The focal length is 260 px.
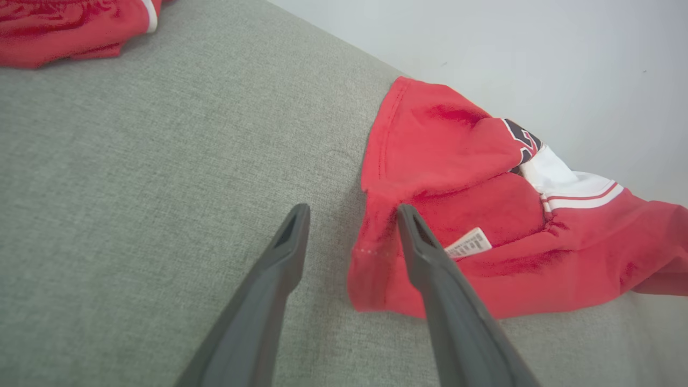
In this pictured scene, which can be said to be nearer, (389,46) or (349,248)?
(349,248)

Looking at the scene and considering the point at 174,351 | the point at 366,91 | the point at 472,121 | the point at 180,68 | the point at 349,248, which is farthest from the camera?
the point at 472,121

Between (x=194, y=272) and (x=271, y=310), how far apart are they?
0.07m

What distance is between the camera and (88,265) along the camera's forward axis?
0.10 metres

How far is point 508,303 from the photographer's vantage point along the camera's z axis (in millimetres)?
174

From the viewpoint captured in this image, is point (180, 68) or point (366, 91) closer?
point (180, 68)

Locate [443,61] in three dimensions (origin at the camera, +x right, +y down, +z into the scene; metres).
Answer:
(0.203, -0.285, 0.515)

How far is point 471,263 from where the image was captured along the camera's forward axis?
0.593 ft

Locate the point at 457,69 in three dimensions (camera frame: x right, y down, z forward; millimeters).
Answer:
(237, -275, 526)

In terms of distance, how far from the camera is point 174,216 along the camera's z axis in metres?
0.12

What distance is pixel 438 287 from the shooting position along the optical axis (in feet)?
0.24

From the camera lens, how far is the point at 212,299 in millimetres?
113

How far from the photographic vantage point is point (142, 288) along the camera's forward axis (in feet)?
0.34

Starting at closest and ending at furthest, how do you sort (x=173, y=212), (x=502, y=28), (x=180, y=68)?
1. (x=173, y=212)
2. (x=180, y=68)
3. (x=502, y=28)

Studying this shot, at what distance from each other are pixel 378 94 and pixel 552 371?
27.4 cm

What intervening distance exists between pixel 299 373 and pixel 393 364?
0.05m

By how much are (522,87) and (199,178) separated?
26.12 inches

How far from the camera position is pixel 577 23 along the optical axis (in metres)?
0.45

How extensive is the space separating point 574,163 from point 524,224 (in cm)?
67.2

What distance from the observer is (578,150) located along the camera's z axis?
2.154 ft

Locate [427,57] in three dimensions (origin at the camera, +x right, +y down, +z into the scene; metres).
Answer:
(0.170, -0.292, 0.512)

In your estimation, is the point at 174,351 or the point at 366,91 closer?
the point at 174,351
